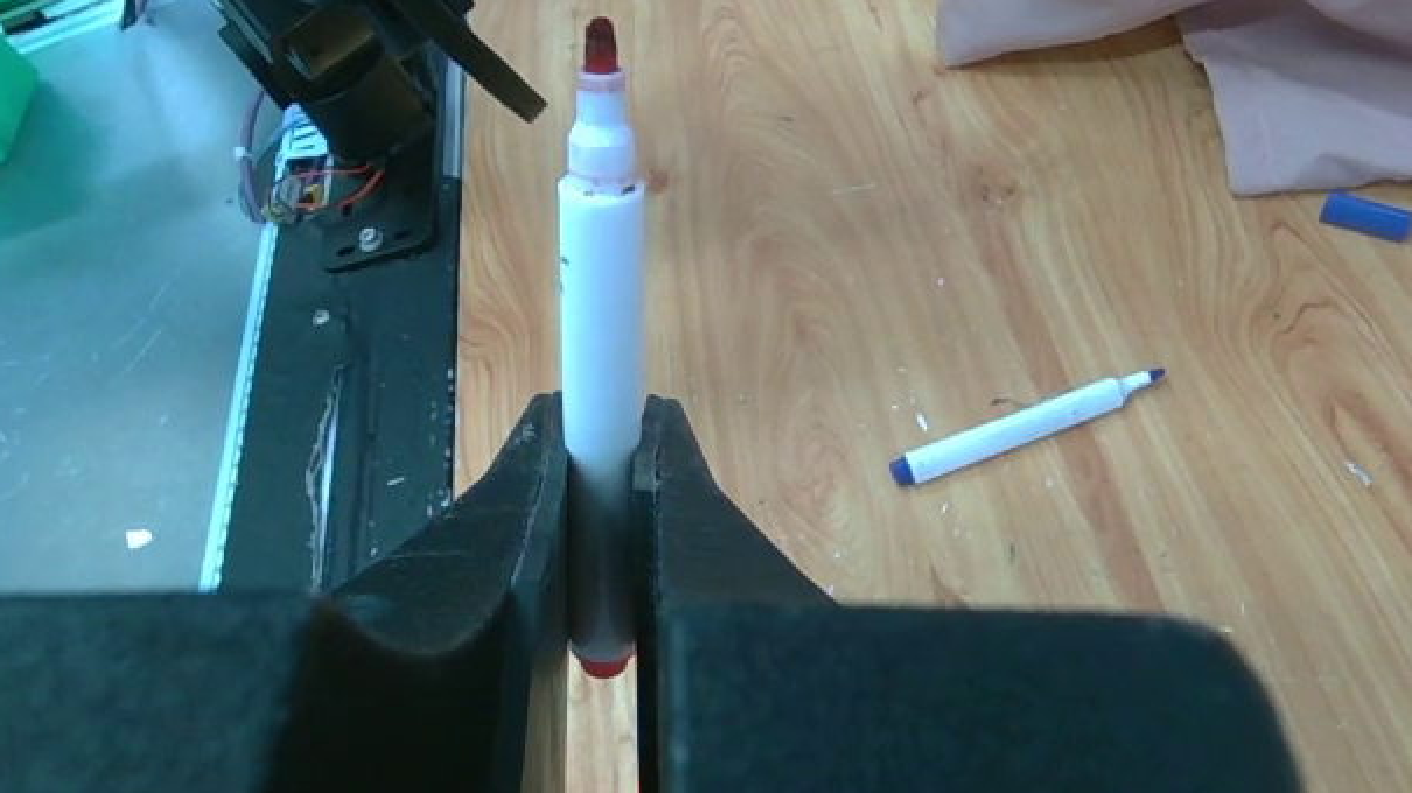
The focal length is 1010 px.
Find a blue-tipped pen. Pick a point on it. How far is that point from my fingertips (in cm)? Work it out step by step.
Where the fingertips would meet: pixel (615, 422), depth ≈ 14.9 cm
Blue-tipped pen: pixel (1023, 430), depth ≈ 38.9 cm
Forward = object depth − fingertip depth = 38.9 − 14.9 = 24.0 cm
Right of the fingertips ≈ 14.9 cm
Down from the fingertips ≈ 3.5 cm
Distance = √(forward² + right² + down²) = √(24.0² + 14.9² + 3.5²) = 28.5 cm
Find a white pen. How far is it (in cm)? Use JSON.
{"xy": [600, 271], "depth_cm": 10.4}
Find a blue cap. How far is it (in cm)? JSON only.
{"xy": [1366, 218], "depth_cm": 39.7}
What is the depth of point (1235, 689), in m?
0.032
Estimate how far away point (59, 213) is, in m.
0.685
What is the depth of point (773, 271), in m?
0.479
